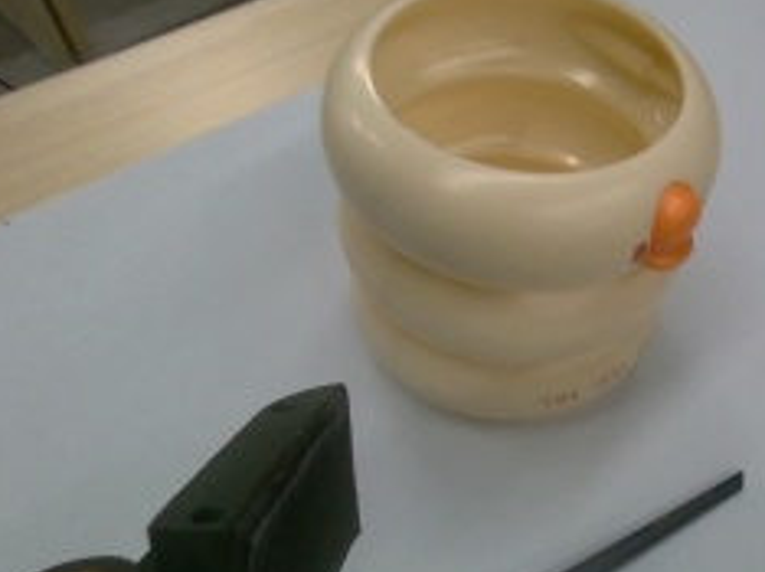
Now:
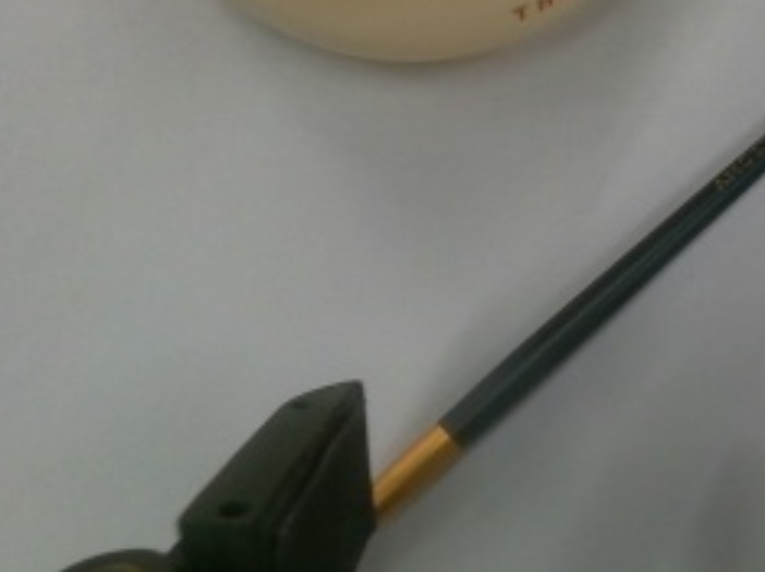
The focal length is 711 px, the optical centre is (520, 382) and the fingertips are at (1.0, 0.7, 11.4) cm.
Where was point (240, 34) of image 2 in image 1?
[375, 381]
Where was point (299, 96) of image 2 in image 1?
[400, 422]
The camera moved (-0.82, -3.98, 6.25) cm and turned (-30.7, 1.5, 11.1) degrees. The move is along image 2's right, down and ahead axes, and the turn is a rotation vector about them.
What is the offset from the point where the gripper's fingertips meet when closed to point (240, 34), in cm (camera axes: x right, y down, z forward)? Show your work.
Match in image 1: (375, 381)
Lens distortion: too large to triangulate
Estimated depth ≈ 13.9 cm
Right of the camera = (x - centre x) · depth / focal length = (240 - 520) · 13.9 / 711 = -5.5 cm
Down from the camera = (y - centre y) · depth / focal length = (34 - 382) · 13.9 / 711 = -6.8 cm
Offset = (right, down, depth) - fingertips = (-5.5, -6.8, 13.9) - (1.0, 0.7, 11.4) = (-6.5, -7.5, 2.5) cm
Between the fingers? no
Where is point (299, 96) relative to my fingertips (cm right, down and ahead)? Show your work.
Match in image 1: (400, 422)
Lens distortion: small
Corrected for the turn = (400, 422) rotated by (30.7, -1.5, -11.1) degrees = (336, 43)
Parallax in y = 43 - 96 = -53 px
Pixels from centre = 43 - 382 = -339 px
Depth = (focal length · move down - pixels from centre · move ahead) / parallax = (711 · (-3.98) - (-339) · 6.25) / (-53) = (-2829.78 - (-2118.75)) / (-53) = -711.03 / (-53) = 13.4 cm
Right of the camera = (x - centre x) · depth / focal length = (299 - 520) · 13.4 / 711 = -4.2 cm
Down from the camera = (y - centre y) · depth / focal length = (96 - 382) · 13.4 / 711 = -5.4 cm
Offset = (right, down, depth) - fingertips = (-4.2, -5.4, 13.4) - (1.0, 0.7, 11.4) = (-5.2, -6.1, 2.0) cm
Between the fingers? no
